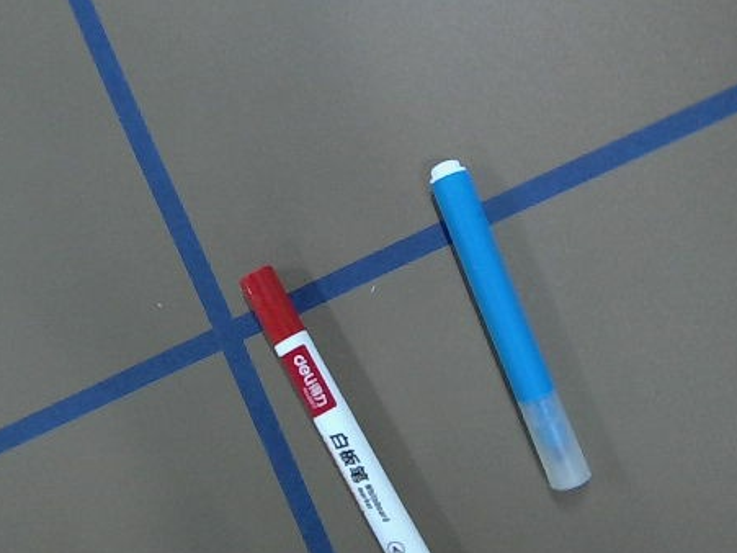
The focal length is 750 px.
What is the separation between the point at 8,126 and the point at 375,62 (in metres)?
0.169

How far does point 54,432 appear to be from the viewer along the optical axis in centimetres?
32.7

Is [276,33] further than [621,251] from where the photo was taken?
Yes

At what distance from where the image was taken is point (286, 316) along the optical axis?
0.997ft

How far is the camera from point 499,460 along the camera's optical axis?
0.994ft

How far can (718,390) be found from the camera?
29.3 centimetres

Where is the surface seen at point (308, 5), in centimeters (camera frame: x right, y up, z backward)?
(-2.6, 11.5, -31.9)

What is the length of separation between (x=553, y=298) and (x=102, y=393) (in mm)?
195

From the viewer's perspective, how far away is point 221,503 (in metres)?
0.317

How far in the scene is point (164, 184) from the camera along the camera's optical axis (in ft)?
1.065

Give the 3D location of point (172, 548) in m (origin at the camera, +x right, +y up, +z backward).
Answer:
(-0.084, -0.116, -0.319)

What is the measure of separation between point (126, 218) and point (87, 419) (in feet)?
0.295

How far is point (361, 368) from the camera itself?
1.022 feet

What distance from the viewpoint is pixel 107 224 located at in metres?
0.327

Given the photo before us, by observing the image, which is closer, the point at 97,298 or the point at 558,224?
the point at 558,224

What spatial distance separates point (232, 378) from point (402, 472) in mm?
81

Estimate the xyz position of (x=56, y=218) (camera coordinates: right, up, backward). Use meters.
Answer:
(-0.140, 0.026, -0.331)

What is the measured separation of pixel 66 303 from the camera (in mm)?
329

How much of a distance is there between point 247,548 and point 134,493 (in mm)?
55

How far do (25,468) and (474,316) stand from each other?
0.208m
